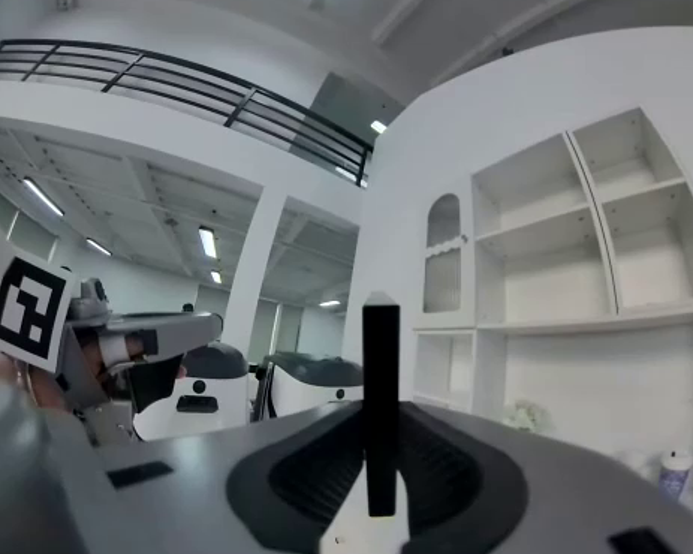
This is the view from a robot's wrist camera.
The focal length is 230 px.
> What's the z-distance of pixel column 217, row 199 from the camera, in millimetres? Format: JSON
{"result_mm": 2698}
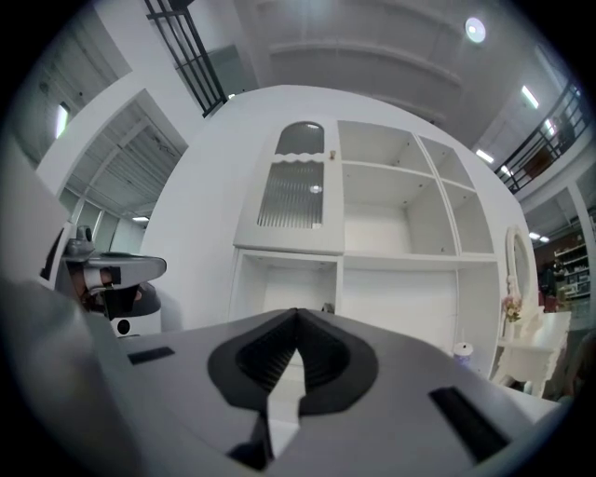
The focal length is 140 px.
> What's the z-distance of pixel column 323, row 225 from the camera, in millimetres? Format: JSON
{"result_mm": 354}
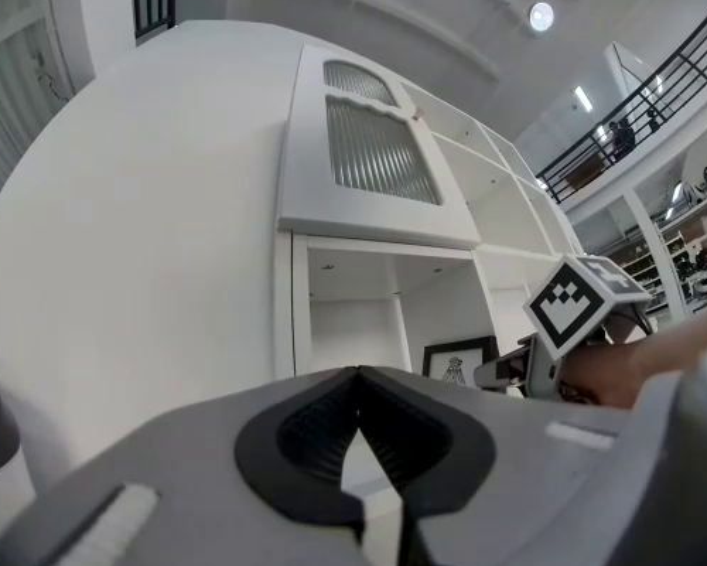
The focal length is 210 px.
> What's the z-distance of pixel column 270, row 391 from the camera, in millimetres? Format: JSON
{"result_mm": 82}
